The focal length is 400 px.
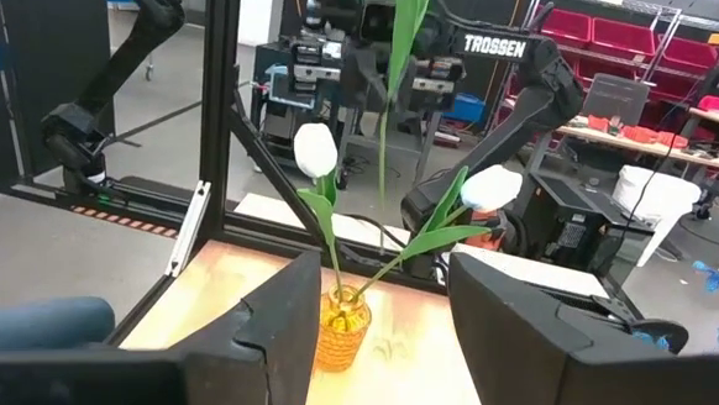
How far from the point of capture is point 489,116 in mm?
4239

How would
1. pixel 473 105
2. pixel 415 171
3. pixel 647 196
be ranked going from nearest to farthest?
1. pixel 647 196
2. pixel 415 171
3. pixel 473 105

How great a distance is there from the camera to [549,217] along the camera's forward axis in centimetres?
219.5

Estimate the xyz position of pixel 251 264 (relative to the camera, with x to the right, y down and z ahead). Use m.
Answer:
(-0.175, 0.101, 0.644)

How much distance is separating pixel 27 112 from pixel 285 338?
2.776m

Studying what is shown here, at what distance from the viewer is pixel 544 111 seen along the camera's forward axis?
58.9 cm

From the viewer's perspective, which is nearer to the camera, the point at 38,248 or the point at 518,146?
the point at 518,146

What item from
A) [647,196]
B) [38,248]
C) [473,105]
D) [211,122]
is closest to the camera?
[211,122]

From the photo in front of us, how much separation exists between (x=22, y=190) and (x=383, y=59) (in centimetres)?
249.6

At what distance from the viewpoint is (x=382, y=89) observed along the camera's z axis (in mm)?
376

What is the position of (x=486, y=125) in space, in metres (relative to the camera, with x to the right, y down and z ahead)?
(1.336, -0.818, 4.251)

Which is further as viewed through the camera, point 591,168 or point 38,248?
point 591,168

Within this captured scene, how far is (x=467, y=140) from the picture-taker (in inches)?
167.75

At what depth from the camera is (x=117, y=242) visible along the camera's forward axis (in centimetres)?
188.1

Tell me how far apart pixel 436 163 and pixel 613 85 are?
60.07 inches

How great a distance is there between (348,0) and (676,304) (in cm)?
297.9

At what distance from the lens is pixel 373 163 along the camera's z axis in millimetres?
3372

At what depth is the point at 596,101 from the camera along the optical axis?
326.5 centimetres

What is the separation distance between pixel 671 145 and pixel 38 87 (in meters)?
4.053

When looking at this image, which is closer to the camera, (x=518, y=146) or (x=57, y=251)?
(x=518, y=146)

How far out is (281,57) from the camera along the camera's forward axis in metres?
2.537

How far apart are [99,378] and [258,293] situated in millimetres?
43

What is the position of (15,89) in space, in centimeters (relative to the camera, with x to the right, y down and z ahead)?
(-179.9, -59.1, 201.3)
